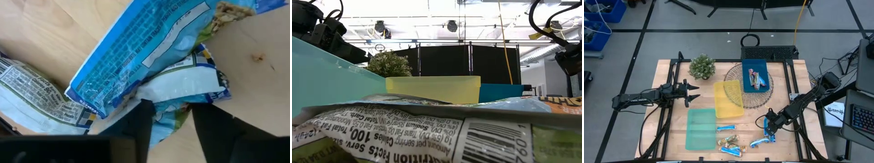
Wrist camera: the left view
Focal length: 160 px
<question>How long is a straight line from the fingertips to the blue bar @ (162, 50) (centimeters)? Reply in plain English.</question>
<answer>Straight-line range from the fingertips to the blue bar @ (162, 50): 4.3cm.</answer>
